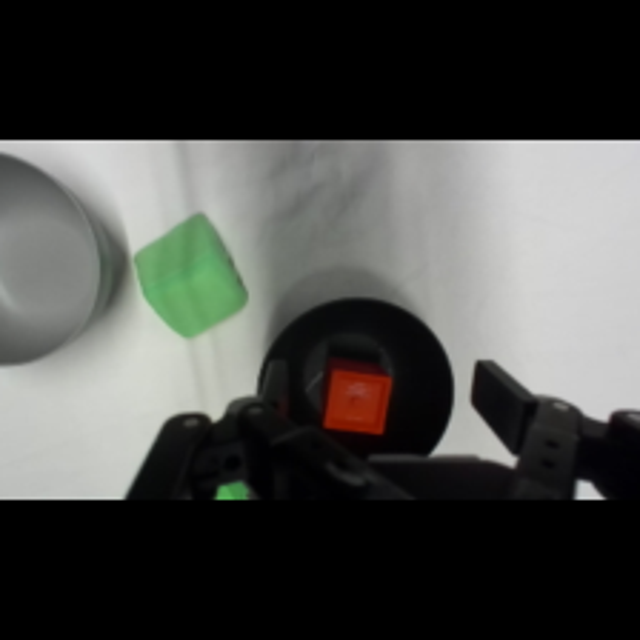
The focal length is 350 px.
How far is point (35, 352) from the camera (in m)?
0.308
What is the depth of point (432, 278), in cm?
35.4
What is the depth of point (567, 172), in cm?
34.4
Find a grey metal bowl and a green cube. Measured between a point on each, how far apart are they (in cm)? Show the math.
Grey metal bowl: at (50, 258), depth ≈ 34.1 cm
Green cube: at (190, 272), depth ≈ 30.3 cm
Offset across the image ≈ 15.4 cm
Depth offset = 34.1 − 30.3 = 3.8 cm
Straight-line distance = √(offset across the image² + depth offset²) = √(15.4² + 3.8²) = 15.9 cm
